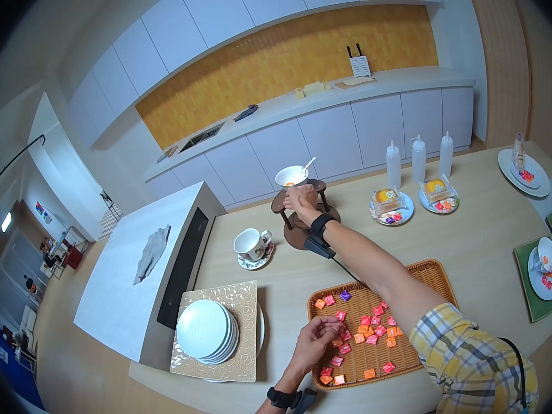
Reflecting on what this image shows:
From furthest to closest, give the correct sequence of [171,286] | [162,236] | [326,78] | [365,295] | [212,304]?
[326,78]
[162,236]
[171,286]
[212,304]
[365,295]

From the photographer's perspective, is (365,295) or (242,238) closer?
(365,295)

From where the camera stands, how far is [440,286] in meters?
0.38

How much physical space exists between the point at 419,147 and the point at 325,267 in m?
0.49

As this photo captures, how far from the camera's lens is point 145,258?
68.4 centimetres

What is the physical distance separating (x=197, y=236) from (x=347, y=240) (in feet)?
2.07

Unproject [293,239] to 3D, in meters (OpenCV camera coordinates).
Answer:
(0.057, 0.108, 0.694)

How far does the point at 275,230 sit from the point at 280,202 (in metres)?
0.13

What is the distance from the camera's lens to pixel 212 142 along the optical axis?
6.271 ft

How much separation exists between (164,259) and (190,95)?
2.14 m

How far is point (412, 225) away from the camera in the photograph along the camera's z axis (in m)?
0.55

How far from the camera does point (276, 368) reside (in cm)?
41.3

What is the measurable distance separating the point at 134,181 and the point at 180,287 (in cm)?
258.4

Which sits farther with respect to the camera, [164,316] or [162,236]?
[162,236]

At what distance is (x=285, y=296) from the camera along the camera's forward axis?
55.5cm

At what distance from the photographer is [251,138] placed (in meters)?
1.82

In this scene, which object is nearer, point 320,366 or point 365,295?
point 320,366

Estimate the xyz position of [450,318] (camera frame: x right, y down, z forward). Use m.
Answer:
(0.211, 0.136, 0.165)

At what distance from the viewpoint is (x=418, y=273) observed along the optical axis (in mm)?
436

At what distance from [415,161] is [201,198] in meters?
0.86

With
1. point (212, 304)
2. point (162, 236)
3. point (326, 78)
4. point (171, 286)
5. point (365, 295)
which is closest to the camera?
point (365, 295)

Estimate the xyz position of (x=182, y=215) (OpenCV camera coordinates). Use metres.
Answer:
(-0.379, 0.031, 0.800)

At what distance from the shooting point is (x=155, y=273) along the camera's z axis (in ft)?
1.99
